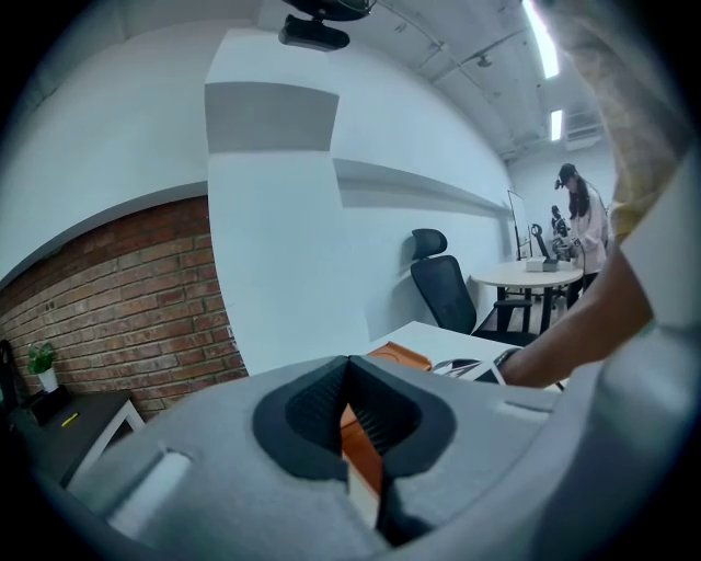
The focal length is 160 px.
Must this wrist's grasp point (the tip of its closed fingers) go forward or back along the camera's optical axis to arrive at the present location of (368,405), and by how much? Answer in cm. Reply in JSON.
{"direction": "back", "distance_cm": 2.8}

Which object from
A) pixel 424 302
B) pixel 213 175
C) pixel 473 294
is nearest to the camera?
pixel 213 175

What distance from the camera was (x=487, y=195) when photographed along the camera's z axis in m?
1.430

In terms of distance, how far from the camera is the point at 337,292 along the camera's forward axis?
539mm

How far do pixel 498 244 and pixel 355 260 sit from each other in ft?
8.182

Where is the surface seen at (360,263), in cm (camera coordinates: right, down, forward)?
(5.4, -6.6, 81.3)

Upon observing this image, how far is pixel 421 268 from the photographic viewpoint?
86.1 centimetres

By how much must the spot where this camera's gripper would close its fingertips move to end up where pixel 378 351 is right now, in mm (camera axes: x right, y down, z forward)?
(66, 142, 297)

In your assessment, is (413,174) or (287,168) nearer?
(287,168)

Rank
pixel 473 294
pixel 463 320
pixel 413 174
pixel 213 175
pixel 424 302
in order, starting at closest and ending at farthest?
1. pixel 213 175
2. pixel 413 174
3. pixel 463 320
4. pixel 424 302
5. pixel 473 294

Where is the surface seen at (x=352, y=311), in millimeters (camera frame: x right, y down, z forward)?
(7, 122, 565)

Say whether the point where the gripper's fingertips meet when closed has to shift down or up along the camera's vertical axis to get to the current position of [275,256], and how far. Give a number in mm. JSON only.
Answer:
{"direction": "up", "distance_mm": 110}

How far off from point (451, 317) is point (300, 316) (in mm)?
817

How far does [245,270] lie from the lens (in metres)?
0.412

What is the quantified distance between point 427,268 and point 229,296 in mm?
920

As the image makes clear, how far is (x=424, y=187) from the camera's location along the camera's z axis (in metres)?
1.005

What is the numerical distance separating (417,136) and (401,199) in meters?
0.468

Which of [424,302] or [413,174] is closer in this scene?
[413,174]

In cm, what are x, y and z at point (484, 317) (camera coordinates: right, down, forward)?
(167.9, 50.6, 169.7)

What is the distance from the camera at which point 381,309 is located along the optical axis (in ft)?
2.894

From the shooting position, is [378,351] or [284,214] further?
[284,214]

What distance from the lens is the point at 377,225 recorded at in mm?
858

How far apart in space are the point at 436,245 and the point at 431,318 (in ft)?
1.685

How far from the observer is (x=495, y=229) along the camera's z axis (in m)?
1.881

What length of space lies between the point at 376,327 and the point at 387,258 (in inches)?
15.06

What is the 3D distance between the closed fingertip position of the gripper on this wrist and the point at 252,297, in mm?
417

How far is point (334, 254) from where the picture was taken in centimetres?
53.3
